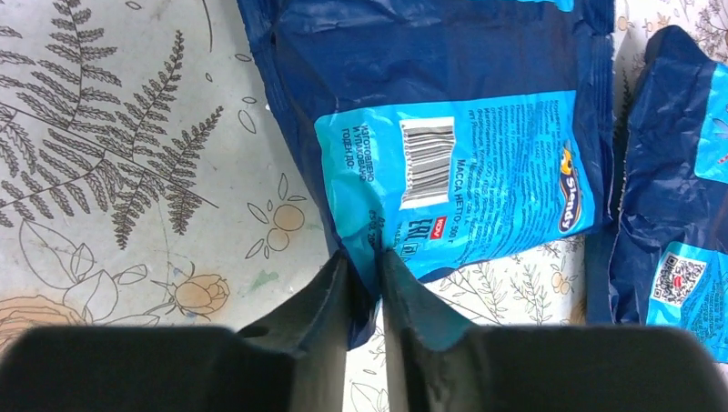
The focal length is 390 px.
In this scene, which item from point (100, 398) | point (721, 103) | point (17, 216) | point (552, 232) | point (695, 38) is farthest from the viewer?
point (695, 38)

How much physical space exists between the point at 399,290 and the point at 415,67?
0.074 metres

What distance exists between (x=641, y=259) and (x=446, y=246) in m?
0.142

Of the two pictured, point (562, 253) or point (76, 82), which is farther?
point (562, 253)

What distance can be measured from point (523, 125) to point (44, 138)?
0.169 m

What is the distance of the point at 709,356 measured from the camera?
0.104 ft

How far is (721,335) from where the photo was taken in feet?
0.845

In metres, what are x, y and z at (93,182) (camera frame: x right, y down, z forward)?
(-0.091, -0.008, 0.132)

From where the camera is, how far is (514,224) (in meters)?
0.161

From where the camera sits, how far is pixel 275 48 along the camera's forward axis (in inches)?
4.86

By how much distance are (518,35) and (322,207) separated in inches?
3.98

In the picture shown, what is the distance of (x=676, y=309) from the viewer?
219mm

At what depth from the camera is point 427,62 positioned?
13.2 cm

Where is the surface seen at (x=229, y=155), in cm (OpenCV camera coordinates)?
(-5.1, -1.9, 14.9)

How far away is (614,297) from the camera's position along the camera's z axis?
0.722 feet

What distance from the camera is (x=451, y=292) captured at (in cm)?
20.2

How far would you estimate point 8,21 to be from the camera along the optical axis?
11.9cm

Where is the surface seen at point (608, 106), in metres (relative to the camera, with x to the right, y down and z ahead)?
(0.123, -0.050, 0.197)

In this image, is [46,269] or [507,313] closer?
[46,269]

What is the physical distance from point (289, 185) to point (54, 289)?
0.087 metres

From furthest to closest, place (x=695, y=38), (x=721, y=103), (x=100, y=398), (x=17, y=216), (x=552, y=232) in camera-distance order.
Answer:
(x=695, y=38)
(x=721, y=103)
(x=552, y=232)
(x=17, y=216)
(x=100, y=398)

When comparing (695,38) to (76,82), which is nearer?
(76,82)

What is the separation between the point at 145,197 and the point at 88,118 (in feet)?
0.101
